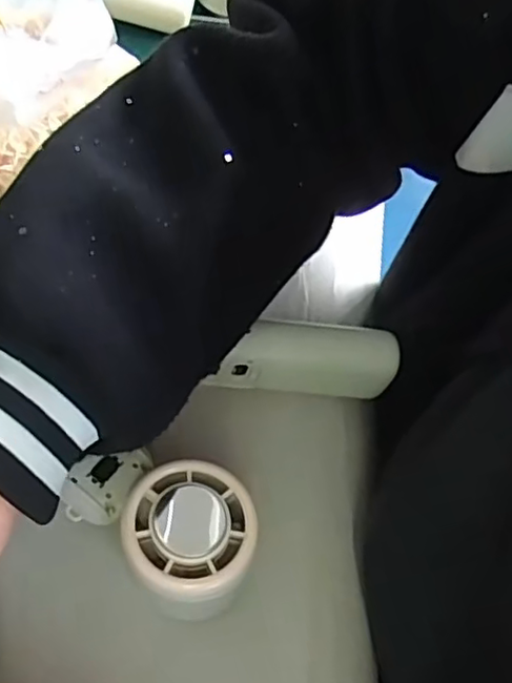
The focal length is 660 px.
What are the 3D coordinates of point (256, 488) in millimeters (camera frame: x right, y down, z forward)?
(-3, 74, 333)

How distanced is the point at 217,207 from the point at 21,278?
8.3 centimetres

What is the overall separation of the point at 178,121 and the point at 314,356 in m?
0.130

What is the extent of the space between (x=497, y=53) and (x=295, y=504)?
0.212 metres

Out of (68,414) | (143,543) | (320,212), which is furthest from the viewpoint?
(320,212)

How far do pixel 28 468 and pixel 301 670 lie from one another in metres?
0.160

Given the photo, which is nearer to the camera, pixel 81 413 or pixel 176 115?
pixel 81 413

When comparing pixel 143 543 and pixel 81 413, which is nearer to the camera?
pixel 81 413

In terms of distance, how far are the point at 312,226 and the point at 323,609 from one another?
17.6cm

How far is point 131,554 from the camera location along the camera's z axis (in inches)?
10.13

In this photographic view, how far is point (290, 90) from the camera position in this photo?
10.68 inches

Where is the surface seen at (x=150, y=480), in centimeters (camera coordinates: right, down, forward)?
(-4.6, 5.9, 27.3)

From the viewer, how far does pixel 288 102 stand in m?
0.271

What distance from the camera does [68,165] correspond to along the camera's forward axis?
249 mm

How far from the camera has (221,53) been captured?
0.910 ft

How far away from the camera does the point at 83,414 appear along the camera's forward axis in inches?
8.79

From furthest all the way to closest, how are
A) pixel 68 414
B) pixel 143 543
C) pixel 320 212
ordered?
pixel 320 212
pixel 143 543
pixel 68 414

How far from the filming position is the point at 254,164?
26.5cm

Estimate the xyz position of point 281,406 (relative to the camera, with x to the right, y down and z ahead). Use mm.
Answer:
(10, 34, 353)

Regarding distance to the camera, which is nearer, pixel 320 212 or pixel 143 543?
pixel 143 543

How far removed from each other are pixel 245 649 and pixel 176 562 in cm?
6.6

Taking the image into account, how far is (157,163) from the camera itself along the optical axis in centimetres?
26.6

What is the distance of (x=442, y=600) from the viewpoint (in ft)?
0.989
